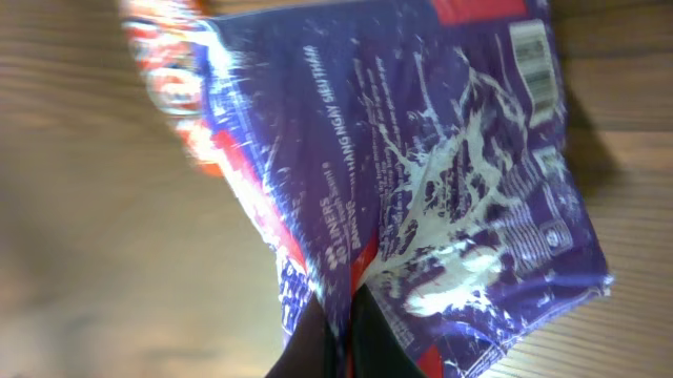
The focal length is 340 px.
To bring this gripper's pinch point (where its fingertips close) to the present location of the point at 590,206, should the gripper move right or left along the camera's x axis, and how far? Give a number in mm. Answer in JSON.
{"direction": "right", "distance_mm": 117}

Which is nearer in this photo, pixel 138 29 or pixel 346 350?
pixel 346 350

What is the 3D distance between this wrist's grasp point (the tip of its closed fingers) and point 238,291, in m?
0.199

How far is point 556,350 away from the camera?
17.5 centimetres

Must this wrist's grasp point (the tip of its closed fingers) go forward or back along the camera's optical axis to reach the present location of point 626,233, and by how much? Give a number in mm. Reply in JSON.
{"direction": "forward", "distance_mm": 55}

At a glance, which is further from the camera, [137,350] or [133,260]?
[137,350]

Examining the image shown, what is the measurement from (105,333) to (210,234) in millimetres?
248

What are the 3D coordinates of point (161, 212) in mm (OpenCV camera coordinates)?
(-146, 21, 289)

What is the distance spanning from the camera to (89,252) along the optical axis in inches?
14.19

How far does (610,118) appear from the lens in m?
0.142

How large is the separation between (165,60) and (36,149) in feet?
0.756

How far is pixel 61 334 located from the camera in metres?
0.450

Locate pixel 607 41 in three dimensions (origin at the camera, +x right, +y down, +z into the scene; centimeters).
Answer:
(11.1, -5.9, 13.6)

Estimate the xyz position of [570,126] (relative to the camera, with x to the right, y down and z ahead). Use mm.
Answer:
(104, -27, 149)

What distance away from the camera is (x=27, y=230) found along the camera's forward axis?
412mm

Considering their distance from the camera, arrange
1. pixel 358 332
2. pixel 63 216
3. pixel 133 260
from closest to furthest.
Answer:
1. pixel 358 332
2. pixel 133 260
3. pixel 63 216

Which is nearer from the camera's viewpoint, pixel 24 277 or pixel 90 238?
pixel 90 238

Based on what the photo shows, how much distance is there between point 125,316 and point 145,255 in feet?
0.327

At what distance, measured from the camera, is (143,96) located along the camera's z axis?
0.262 m

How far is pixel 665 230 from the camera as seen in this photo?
0.144 metres

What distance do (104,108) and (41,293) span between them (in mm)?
320

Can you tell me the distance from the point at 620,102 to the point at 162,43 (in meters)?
0.265

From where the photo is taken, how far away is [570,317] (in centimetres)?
16.8

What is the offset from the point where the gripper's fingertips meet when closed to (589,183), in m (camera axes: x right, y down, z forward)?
(0.115, -0.037, 0.056)

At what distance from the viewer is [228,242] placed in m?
0.262

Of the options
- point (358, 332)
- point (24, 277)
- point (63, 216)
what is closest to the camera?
point (358, 332)
